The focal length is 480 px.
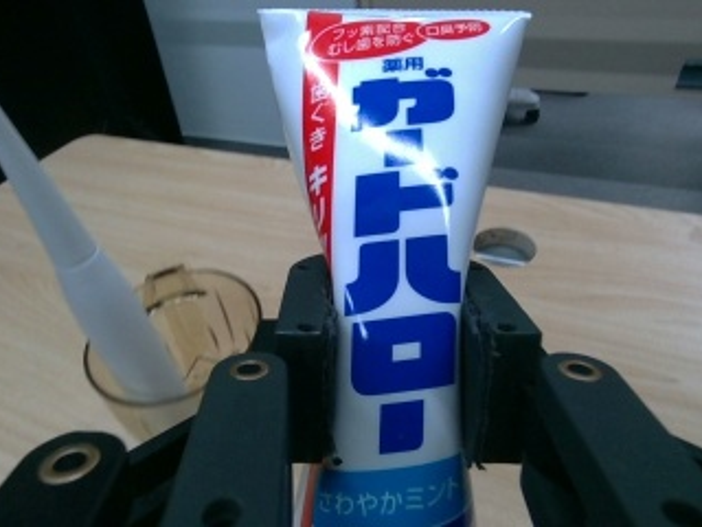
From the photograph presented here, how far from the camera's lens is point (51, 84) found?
4.063 ft

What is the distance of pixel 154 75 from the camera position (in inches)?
57.31

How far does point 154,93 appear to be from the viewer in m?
1.47

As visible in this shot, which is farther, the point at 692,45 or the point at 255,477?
the point at 692,45

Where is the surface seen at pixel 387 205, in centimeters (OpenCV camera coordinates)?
(0.6, -1.0, 8.6)

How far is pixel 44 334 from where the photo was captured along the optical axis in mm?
349

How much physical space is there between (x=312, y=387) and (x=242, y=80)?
153.2 cm

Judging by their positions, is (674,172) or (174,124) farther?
(174,124)

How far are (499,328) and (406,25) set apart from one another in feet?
0.19

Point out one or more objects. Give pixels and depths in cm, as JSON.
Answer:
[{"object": "toothpaste tube", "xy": [395, 207], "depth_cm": 8.5}, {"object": "white toothbrush", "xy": [42, 218], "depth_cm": 14.3}]

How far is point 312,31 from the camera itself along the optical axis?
0.09 meters

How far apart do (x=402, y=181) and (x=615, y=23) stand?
4.189ft

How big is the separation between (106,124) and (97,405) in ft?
4.34

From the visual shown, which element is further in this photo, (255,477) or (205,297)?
(205,297)

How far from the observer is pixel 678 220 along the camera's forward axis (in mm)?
389

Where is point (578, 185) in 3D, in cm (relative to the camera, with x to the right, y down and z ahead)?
(66.5, -22.8, 140.5)

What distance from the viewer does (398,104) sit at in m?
0.09

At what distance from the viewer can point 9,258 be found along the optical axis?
0.43 metres
